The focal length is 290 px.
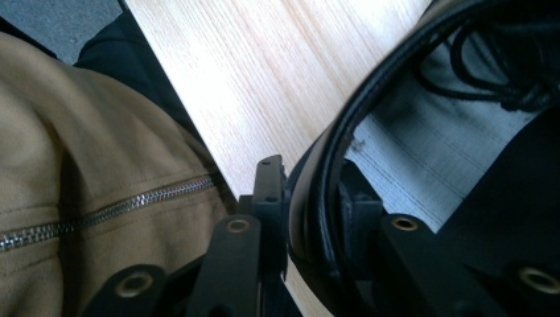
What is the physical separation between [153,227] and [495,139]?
0.677 ft

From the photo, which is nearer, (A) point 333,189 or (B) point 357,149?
(A) point 333,189

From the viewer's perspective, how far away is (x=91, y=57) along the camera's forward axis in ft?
0.88

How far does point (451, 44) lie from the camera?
6.07 inches

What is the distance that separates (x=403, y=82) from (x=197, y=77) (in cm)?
12.3

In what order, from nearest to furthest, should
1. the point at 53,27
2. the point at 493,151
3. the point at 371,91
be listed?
1. the point at 371,91
2. the point at 493,151
3. the point at 53,27

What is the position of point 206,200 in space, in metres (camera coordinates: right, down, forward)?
(-0.052, 0.030, 0.205)

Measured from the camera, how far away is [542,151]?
0.500 ft

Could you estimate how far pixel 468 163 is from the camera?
15.8cm

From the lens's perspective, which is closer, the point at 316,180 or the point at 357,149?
the point at 316,180

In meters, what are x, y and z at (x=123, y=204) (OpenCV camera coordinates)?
(-0.096, 0.028, 0.176)

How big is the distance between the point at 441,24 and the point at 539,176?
0.13 meters

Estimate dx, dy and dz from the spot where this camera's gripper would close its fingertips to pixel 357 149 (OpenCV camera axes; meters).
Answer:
(0.036, -0.011, 0.053)

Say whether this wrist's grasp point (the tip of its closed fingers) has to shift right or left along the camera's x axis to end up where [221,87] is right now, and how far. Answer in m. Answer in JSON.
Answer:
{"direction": "left", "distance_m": 0.045}

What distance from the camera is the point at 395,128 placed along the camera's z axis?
16.3cm

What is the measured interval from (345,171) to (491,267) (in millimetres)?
129

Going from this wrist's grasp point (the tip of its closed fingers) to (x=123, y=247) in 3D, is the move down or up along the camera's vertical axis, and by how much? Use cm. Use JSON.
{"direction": "down", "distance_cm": 4.6}

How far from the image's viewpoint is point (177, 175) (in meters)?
0.20

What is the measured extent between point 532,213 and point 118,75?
31.9 cm

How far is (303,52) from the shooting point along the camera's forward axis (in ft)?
0.56

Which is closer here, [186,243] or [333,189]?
[333,189]

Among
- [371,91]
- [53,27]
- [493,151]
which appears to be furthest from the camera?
[53,27]

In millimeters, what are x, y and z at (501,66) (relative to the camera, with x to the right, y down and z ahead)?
(117, -48, 151)

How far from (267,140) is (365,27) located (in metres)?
0.09

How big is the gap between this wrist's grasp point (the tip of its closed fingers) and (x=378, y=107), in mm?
79

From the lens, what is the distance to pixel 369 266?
7.6cm

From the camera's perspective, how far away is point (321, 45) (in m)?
0.17
